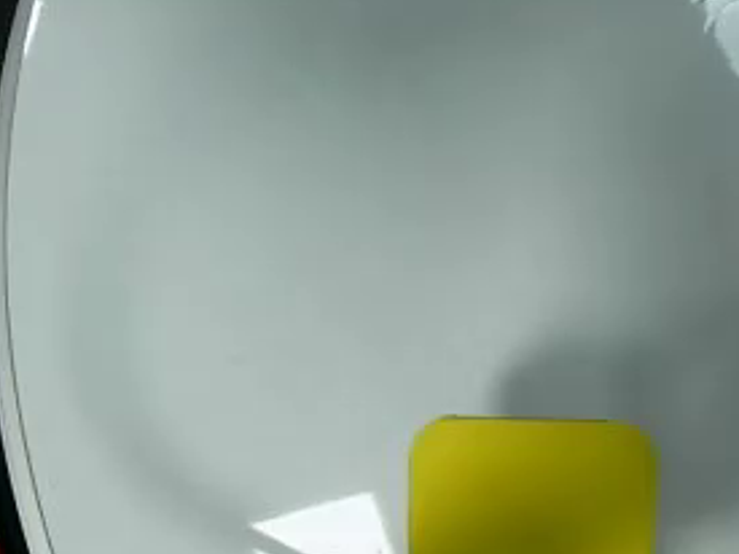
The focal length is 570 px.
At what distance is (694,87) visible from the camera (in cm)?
16.9

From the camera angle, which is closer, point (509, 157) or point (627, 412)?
point (627, 412)

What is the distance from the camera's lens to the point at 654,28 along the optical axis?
0.177 metres

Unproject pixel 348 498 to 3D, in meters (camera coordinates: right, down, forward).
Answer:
(-0.009, 0.068, 0.169)

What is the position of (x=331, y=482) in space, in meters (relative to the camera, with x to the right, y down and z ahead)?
(-0.014, 0.064, 0.171)

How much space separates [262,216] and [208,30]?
9.8 cm

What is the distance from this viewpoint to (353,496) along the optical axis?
0.169m

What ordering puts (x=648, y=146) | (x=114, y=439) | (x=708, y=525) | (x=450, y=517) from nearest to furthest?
(x=450, y=517) < (x=708, y=525) < (x=648, y=146) < (x=114, y=439)

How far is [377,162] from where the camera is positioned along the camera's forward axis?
19.0cm

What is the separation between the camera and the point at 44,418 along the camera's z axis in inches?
8.22

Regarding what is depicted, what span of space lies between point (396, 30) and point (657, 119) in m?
0.100

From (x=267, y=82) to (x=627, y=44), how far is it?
133 millimetres

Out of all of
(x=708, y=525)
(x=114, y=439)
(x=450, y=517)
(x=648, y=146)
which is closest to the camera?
(x=450, y=517)

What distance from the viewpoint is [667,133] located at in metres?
0.168

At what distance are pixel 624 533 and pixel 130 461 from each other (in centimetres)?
17.6

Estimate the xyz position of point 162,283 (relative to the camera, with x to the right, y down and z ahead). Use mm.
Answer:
(-78, 0, 203)

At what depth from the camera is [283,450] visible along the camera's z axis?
0.583 feet

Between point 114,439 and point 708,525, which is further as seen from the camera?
point 114,439

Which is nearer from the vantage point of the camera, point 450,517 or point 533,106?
point 450,517

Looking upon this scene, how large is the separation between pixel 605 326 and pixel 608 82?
0.087 metres

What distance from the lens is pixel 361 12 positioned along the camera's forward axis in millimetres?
207

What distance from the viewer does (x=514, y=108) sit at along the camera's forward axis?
0.182 meters

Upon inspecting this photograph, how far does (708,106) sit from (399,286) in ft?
0.405
